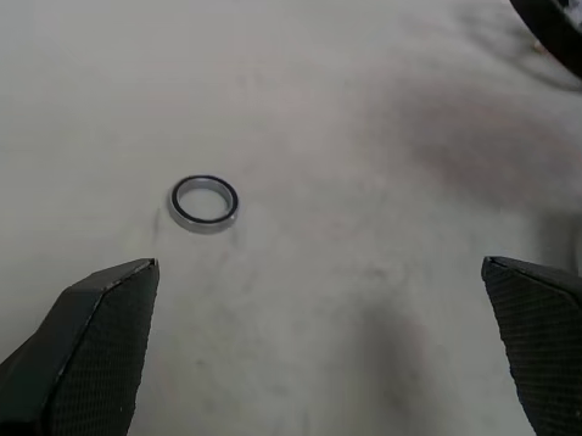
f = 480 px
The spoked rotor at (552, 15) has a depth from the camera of 203 mm.
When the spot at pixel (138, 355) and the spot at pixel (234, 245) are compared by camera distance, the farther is the spot at pixel (234, 245).
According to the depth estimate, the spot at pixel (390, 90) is 194 mm from the camera.
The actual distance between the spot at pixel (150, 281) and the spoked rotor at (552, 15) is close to 198 mm.
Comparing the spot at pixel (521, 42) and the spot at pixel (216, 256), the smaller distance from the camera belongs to the spot at pixel (216, 256).
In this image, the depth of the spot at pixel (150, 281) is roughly 101 mm.
